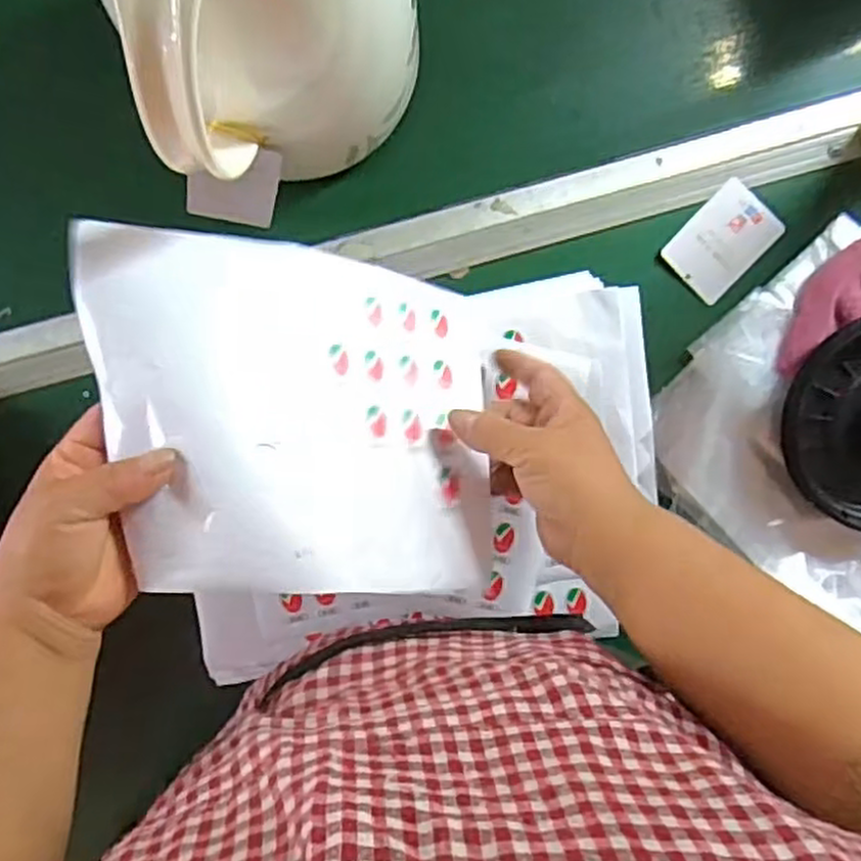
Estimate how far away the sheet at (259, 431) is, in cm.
40.5
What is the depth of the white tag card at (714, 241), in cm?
49.3
